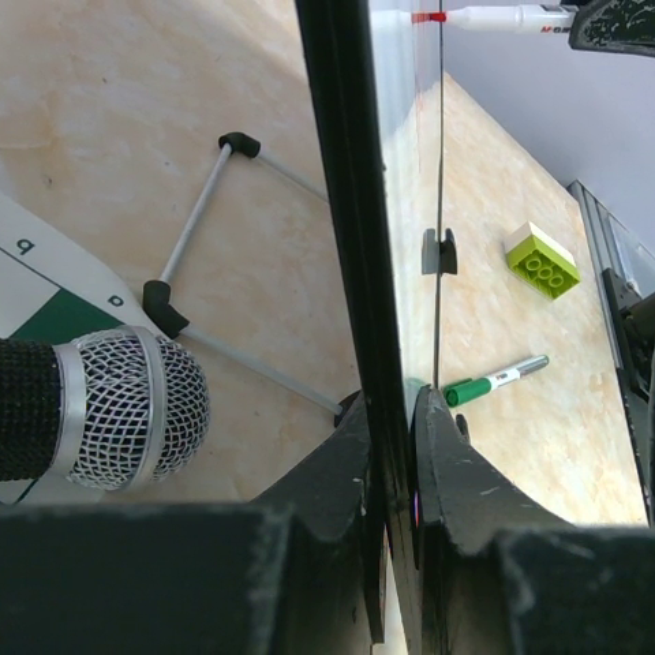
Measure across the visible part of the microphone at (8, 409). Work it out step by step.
True size ≈ 3.7 cm
Opposite edges: (8, 340), (9, 479)
Size in the image = √((9 − 8)² + (479 − 340)²) = 139 px
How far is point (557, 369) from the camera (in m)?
0.485
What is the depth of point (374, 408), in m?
0.092
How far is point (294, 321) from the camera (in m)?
0.299
